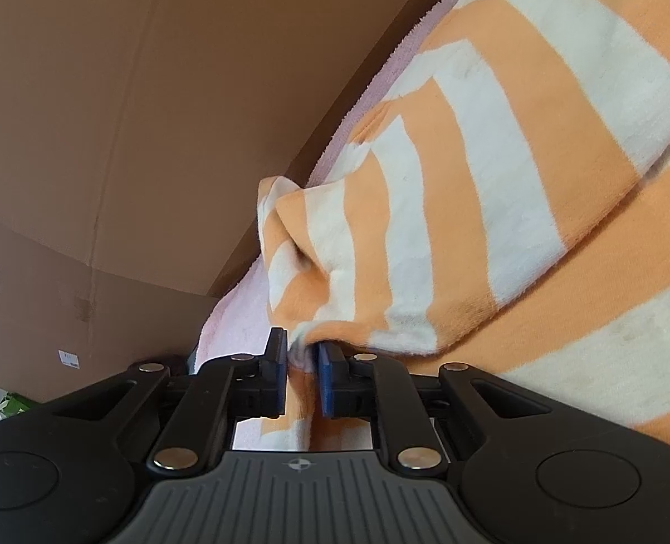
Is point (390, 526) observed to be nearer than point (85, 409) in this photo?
Yes

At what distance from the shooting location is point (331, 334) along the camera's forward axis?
0.132m

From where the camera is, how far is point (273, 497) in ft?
0.165

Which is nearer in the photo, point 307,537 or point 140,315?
point 307,537

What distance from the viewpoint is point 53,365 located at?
0.718 m

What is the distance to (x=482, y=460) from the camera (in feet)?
0.189

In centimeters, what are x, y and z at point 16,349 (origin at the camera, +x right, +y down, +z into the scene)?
(-66.1, 17.6, 67.1)

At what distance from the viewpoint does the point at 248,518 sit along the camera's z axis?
0.152 ft

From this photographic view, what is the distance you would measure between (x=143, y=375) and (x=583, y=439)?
0.289 ft

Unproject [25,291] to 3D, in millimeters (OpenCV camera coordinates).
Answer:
(-439, 36, 473)

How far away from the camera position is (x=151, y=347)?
58.3 cm

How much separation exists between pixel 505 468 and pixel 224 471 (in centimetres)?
4.2

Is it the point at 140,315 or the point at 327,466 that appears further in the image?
the point at 140,315

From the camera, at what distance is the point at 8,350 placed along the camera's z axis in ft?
2.250

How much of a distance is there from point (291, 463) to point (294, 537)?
15 mm

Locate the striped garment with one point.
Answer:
[490,153]

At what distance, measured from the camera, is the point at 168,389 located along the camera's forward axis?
0.084 m
